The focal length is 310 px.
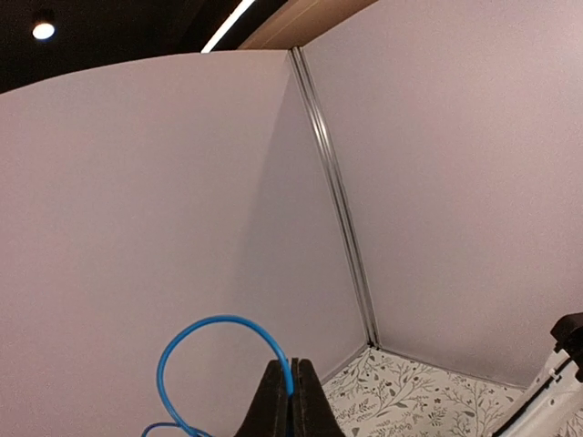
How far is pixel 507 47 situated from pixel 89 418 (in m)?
1.108

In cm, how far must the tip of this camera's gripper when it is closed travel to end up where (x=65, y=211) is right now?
58.3

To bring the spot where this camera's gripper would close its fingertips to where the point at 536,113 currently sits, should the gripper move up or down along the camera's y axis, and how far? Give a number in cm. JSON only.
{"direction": "up", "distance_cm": 23.2}

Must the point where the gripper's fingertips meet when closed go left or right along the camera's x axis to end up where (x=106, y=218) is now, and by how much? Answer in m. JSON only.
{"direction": "left", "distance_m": 0.357}

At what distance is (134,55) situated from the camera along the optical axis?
2.928 meters

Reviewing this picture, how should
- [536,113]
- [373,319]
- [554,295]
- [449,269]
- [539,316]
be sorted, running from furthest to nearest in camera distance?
[373,319]
[449,269]
[539,316]
[554,295]
[536,113]

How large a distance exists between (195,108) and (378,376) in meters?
0.831

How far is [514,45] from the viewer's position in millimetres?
398

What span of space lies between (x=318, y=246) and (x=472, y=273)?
1.337 ft

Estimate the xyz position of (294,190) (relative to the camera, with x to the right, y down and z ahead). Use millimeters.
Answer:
(16, -61, 799)

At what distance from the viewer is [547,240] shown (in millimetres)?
459

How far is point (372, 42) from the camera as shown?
0.634m

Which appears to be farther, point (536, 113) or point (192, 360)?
point (192, 360)

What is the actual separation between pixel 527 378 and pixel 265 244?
0.739 metres

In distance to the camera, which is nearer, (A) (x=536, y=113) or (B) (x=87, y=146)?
(A) (x=536, y=113)

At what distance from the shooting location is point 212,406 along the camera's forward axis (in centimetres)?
63.7

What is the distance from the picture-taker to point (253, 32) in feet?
9.336

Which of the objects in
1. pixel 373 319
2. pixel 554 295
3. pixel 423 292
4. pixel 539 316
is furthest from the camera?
pixel 373 319

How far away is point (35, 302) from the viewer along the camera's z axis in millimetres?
443

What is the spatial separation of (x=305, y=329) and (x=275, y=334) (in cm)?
9.7

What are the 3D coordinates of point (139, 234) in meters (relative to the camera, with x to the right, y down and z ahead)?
(-0.299, 0.041, 0.576)

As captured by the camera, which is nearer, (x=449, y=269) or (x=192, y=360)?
(x=192, y=360)

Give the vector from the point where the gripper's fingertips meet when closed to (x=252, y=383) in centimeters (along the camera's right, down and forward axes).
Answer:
(-9.1, 37.6, 60.8)

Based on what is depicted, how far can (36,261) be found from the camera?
0.451m

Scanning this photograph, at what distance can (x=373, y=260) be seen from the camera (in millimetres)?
864

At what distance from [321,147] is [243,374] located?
635 millimetres

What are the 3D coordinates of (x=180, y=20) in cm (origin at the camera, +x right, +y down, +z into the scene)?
(-113.7, -204.4, 270.7)
